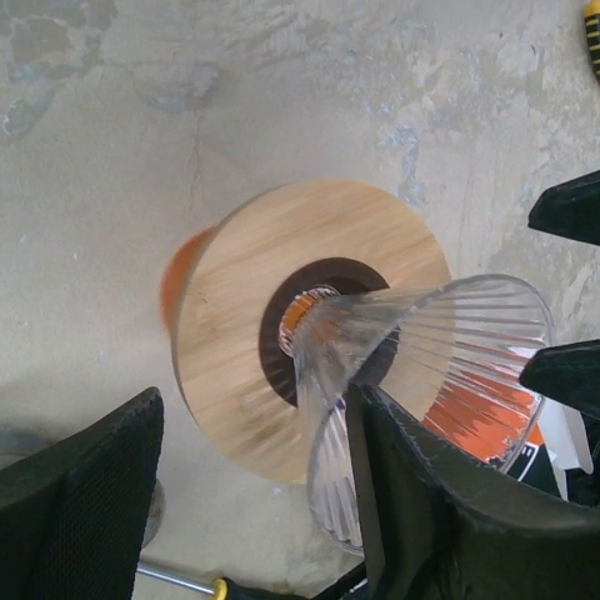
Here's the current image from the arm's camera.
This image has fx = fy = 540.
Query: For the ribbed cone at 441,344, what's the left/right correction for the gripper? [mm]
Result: right by 71mm
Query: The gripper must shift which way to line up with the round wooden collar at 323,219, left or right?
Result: right
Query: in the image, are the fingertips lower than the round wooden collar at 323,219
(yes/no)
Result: yes
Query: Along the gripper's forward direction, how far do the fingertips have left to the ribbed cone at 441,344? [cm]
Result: 5.9cm
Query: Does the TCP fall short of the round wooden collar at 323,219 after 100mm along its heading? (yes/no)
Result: no
